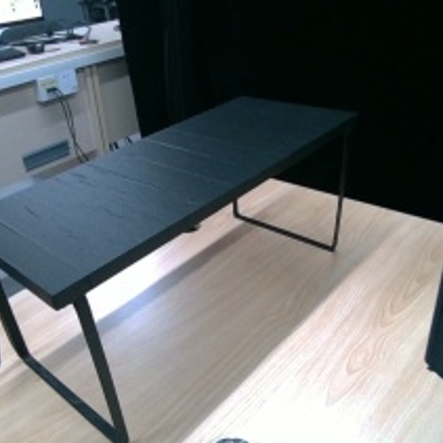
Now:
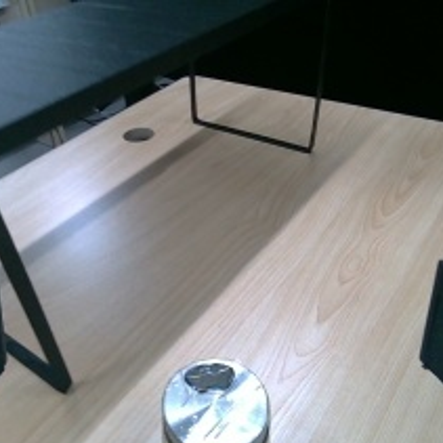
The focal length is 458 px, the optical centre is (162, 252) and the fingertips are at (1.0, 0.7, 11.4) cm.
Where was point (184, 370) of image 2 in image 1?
[214, 440]
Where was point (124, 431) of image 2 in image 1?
out of view
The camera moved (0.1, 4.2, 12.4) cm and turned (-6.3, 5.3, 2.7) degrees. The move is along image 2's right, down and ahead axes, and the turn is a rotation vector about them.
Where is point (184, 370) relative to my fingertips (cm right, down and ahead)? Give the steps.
Match in image 1: (214, 440)
Lens distortion: small, but the parallax is too slight for a reliable depth
Depth: about 26.2 cm
Right of the camera = (x - centre x) * depth / focal length = (184 - 162) * 26.2 / 458 = 1.3 cm
Down from the camera = (y - centre y) * depth / focal length = (370 - 252) * 26.2 / 458 = 6.8 cm
From the fingertips = (right, down, depth) - fingertips = (1.3, 6.8, 26.2) - (1.0, 0.7, 11.4) = (0.3, 6.1, 14.8) cm
Would the fingertips close on that exact spot? no
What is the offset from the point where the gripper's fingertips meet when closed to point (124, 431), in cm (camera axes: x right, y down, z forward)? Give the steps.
Match in image 1: out of view, so can't triangulate
Depth: about 33.6 cm
Right of the camera = (x - centre x) * depth / focal length = (124 - 162) * 33.6 / 458 = -2.8 cm
Down from the camera = (y - centre y) * depth / focal length = (431 - 252) * 33.6 / 458 = 13.1 cm
From the fingertips = (right, down, depth) - fingertips = (-2.8, 13.1, 33.6) - (1.0, 0.7, 11.4) = (-3.8, 12.4, 22.2) cm
Would the fingertips close on that exact spot? no
